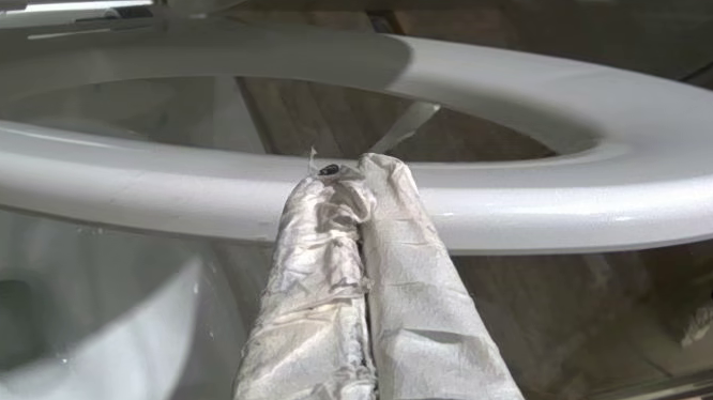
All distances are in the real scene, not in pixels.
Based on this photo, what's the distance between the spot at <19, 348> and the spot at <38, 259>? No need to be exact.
0.08 meters.
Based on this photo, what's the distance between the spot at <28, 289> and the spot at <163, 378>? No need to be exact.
0.15 meters.
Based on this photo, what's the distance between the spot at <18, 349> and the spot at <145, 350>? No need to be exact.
0.11 meters.
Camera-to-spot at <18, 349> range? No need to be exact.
0.59 meters.
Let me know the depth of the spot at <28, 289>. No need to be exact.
0.61 meters.
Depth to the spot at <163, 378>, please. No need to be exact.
0.61 meters.
